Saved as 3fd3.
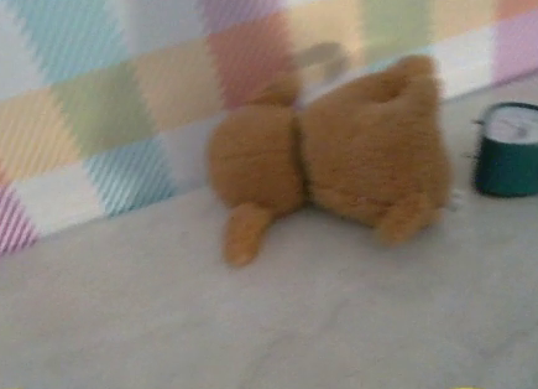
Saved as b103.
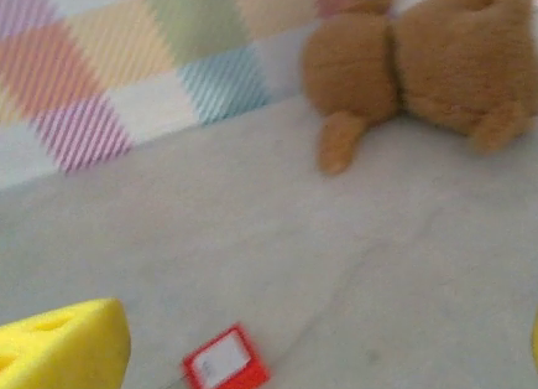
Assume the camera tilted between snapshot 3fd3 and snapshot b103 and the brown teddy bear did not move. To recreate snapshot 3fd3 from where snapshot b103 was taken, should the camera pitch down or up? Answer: up
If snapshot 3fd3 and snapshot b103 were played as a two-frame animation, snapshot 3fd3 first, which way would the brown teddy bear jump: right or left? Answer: right
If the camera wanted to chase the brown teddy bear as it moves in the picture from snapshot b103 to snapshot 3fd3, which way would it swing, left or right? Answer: left
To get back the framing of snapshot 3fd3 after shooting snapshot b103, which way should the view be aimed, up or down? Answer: up
